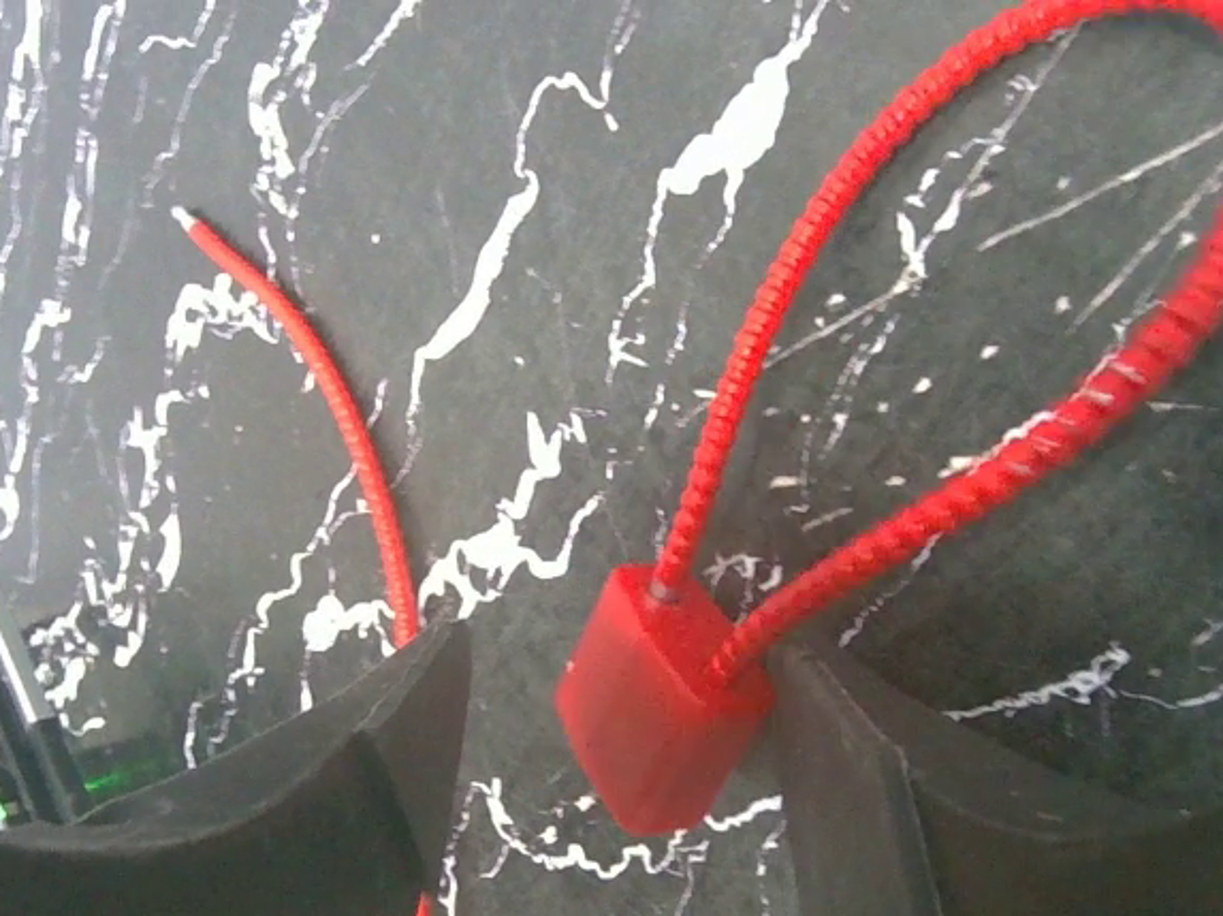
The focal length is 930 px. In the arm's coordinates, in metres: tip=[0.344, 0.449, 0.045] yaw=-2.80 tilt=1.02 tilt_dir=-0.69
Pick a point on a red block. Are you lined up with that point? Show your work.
Red block: pixel (664, 727)
Where the gripper would land if lowered vertically: (619, 640)
Offset right in the picture: about 0.012 m
Offset up in the picture: about -0.012 m
Picture right, in the arm's axes = (cos(yaw), sin(yaw)) = (cos(-2.80), sin(-2.80)) = (-0.942, -0.335)
Picture up, in the arm's axes = (-sin(yaw), cos(yaw)) = (0.335, -0.942)
Move = offset right * picture right + offset up * picture up = 0.012 * (-0.942, -0.335) + (-0.012) * (0.335, -0.942) = (-0.015, 0.007) m
New position = tip + move = (0.344, 0.449) + (-0.015, 0.007) = (0.329, 0.456) m
Length of the move = sqrt((-0.015)^2 + 0.007^2) = 0.017 m
Lined up (within 0.02 m)? 0.017 < 0.02, so yes
